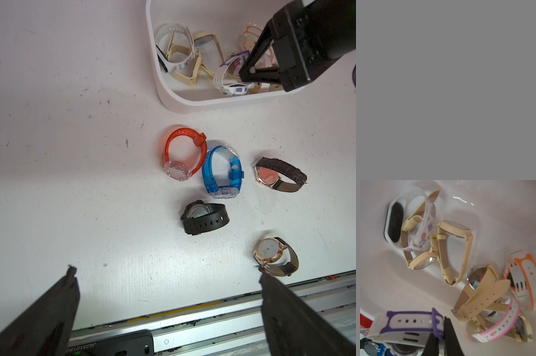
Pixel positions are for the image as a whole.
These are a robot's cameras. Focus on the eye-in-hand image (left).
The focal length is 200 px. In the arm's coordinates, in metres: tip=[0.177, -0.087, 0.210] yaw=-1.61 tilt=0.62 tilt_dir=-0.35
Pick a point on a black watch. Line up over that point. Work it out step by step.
Black watch: pixel (204, 216)
Going straight down, the gripper lands at: (136, 228)
Offset right in the image ≈ 0.082 m
Offset up in the image ≈ 0.019 m
Image right, in the arm's axes = (cos(yaw), sin(yaw)) = (cos(-1.61), sin(-1.61)) = (-0.039, -0.999)
Image up, in the arm's axes = (-sin(yaw), cos(yaw)) = (0.999, -0.039)
Move = offset right * image right + offset up * image up = 0.082 * (-0.039, -0.999) + 0.019 * (0.999, -0.039) = (0.016, -0.083) m
Goal = tip + move = (0.177, -0.087) + (0.016, -0.083) = (0.193, -0.170) m
Length of the move = sqrt(0.016^2 + (-0.083)^2) = 0.085 m
Lined up to begin with (within 0.02 m)? 0.085 >= 0.02, so no
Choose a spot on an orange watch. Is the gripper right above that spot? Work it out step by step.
Orange watch: pixel (184, 154)
Going straight down, the gripper lands at: (136, 228)
Offset right in the image ≈ 0.073 m
Offset up in the image ≈ 0.105 m
Image right, in the arm's axes = (cos(yaw), sin(yaw)) = (cos(-1.61), sin(-1.61)) = (-0.039, -0.999)
Image up, in the arm's axes = (-sin(yaw), cos(yaw)) = (0.999, -0.039)
Move = offset right * image right + offset up * image up = 0.073 * (-0.039, -0.999) + 0.105 * (0.999, -0.039) = (0.102, -0.077) m
Goal = tip + move = (0.177, -0.087) + (0.102, -0.077) = (0.279, -0.164) m
Length of the move = sqrt(0.102^2 + (-0.077)^2) = 0.128 m
Lined up (within 0.02 m)? 0.128 >= 0.02, so no
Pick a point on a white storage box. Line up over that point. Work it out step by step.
White storage box: pixel (189, 103)
Going straight down, the gripper lands at: (136, 228)
Offset right in the image ≈ 0.060 m
Offset up in the image ≈ 0.154 m
Image right, in the arm's axes = (cos(yaw), sin(yaw)) = (cos(-1.61), sin(-1.61)) = (-0.039, -0.999)
Image up, in the arm's axes = (-sin(yaw), cos(yaw)) = (0.999, -0.039)
Move = offset right * image right + offset up * image up = 0.060 * (-0.039, -0.999) + 0.154 * (0.999, -0.039) = (0.152, -0.066) m
Goal = tip + move = (0.177, -0.087) + (0.152, -0.066) = (0.329, -0.153) m
Length of the move = sqrt(0.152^2 + (-0.066)^2) = 0.166 m
Lined up to begin with (within 0.02 m)? 0.166 >= 0.02, so no
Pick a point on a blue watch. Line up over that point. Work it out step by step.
Blue watch: pixel (221, 169)
Going straight down, the gripper lands at: (136, 228)
Offset right in the image ≈ 0.136 m
Offset up in the image ≈ 0.084 m
Image right, in the arm's axes = (cos(yaw), sin(yaw)) = (cos(-1.61), sin(-1.61)) = (-0.039, -0.999)
Image up, in the arm's axes = (-sin(yaw), cos(yaw)) = (0.999, -0.039)
Move = offset right * image right + offset up * image up = 0.136 * (-0.039, -0.999) + 0.084 * (0.999, -0.039) = (0.079, -0.139) m
Goal = tip + move = (0.177, -0.087) + (0.079, -0.139) = (0.256, -0.226) m
Length of the move = sqrt(0.079^2 + (-0.139)^2) = 0.160 m
Lined up to begin with (within 0.02 m)? 0.160 >= 0.02, so no
